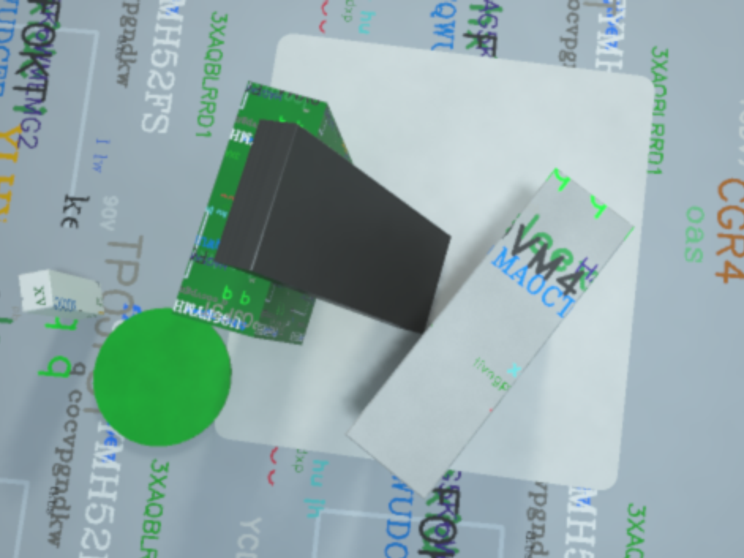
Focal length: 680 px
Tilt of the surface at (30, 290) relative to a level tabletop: 0 degrees
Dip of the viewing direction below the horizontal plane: 81 degrees
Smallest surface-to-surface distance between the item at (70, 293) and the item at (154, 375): 1.4 cm
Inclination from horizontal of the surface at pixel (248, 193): 25 degrees
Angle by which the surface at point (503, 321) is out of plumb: 90 degrees
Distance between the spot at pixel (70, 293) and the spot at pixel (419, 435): 29.3 cm
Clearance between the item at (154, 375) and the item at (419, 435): 11.0 cm
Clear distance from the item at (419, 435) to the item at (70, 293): 21.3 cm
